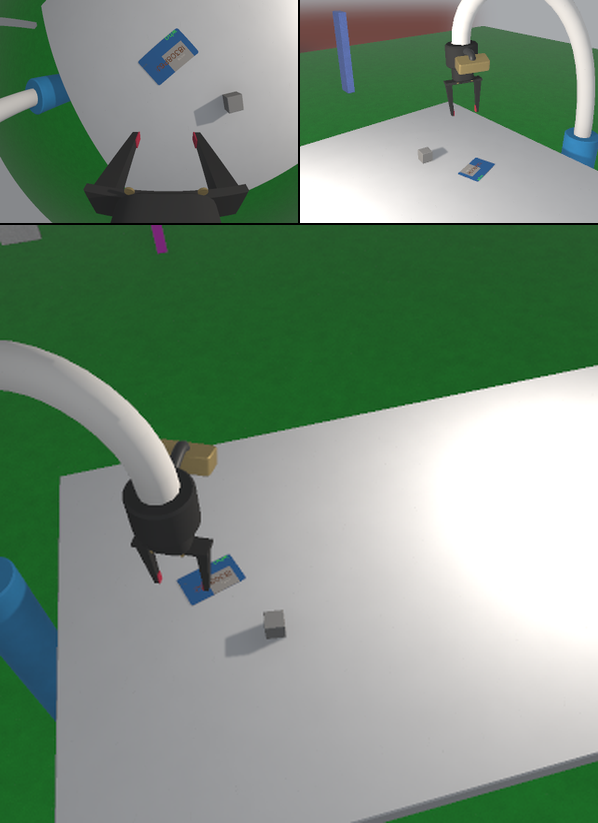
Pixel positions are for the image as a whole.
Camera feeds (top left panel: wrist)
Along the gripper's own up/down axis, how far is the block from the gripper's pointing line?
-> up 16 millimeters
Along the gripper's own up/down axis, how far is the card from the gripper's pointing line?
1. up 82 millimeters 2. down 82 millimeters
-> 1
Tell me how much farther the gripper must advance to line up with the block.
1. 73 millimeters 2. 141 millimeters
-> 1
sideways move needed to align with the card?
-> right 3 millimeters
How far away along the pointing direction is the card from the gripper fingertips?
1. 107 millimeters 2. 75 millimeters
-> 1
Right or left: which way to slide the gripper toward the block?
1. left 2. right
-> 2
